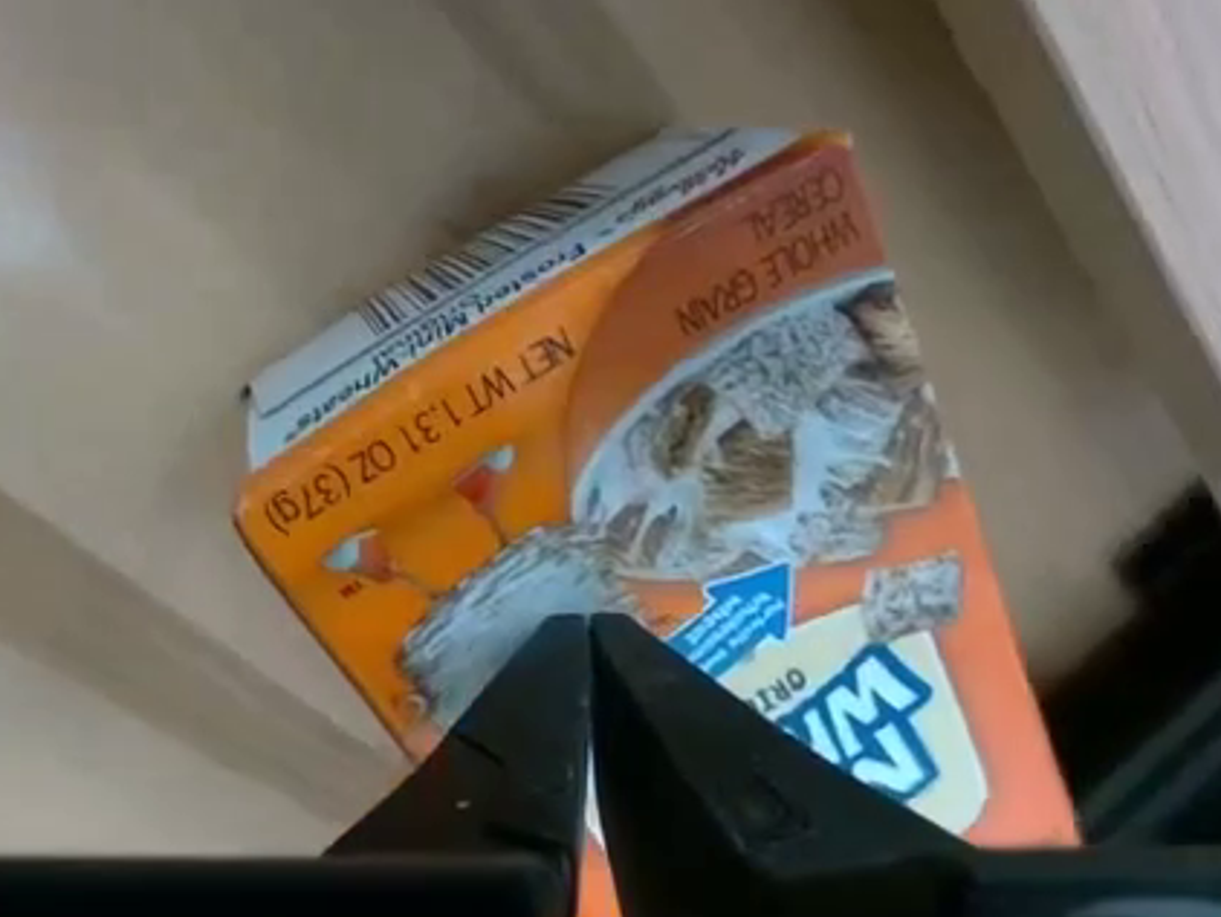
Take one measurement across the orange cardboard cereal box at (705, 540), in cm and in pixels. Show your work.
Real size: about 7.0 cm
Edges: (342, 662), (957, 457)
Apparent size = sqrt((957 - 342)^2 + (662 - 457)^2) = 648 px
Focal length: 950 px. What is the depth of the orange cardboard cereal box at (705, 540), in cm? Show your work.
Distance from the camera = focal length * real size / apparent size = 950 * 7.0 / 648 = 10.3 cm
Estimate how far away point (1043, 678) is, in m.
0.177
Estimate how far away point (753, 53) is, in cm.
12.8
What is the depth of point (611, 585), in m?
0.099
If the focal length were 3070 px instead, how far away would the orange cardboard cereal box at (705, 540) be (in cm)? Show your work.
Distance from the camera = focal length * real size / apparent size = 3070 * 7.0 / 648 = 33.2 cm
